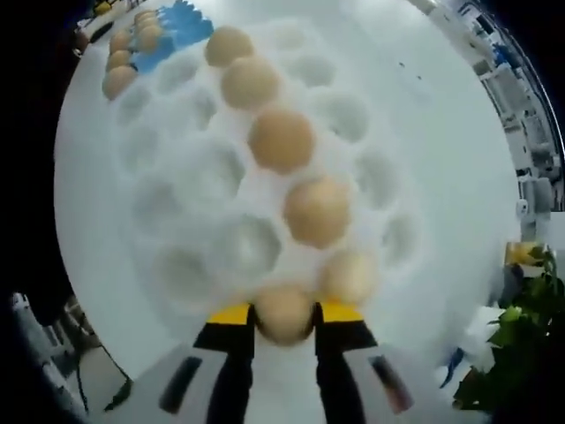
1. From where this photo was taken, how far away is point (405, 312), in m? Number only.
0.154
2. From where this photo was taken, how far away is point (170, 248), in m? Number only.
0.122
3. From where this photo was taken, how far away is point (294, 67), in m? Number only.
0.115
4. From where this photo was taken, how far away is point (190, 187), in m? Number only.
0.111
5. From where this photo was taken, how far away is point (281, 238), in m? Number only.
0.112
6. From where this photo was taken, how far away is point (417, 173), in m? Number only.
0.154
